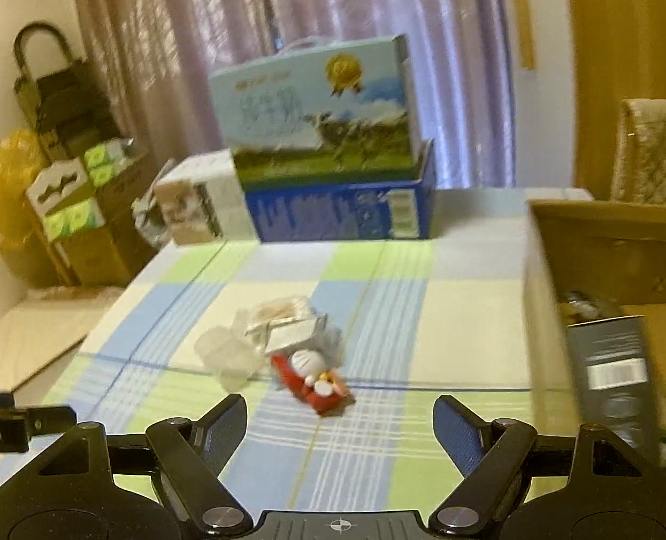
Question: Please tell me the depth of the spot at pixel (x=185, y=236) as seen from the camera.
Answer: 71.0 cm

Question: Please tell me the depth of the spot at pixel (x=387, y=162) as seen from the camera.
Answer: 53.3 cm

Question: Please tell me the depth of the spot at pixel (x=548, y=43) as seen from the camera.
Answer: 66.5 cm

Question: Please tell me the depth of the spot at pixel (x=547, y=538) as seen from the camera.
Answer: 4.4 cm

